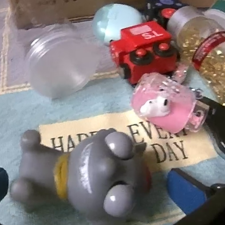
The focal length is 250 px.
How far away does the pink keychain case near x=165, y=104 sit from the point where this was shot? I'd say 16.3 cm.
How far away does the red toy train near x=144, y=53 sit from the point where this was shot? I'd say 18.5 cm.
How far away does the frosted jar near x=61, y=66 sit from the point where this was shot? I'd say 17.6 cm.
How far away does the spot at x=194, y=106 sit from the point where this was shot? I'd say 16.4 cm.
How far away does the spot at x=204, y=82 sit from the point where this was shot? I'd say 19.6 cm.
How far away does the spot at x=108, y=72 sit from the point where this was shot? I'd say 21.3 cm.
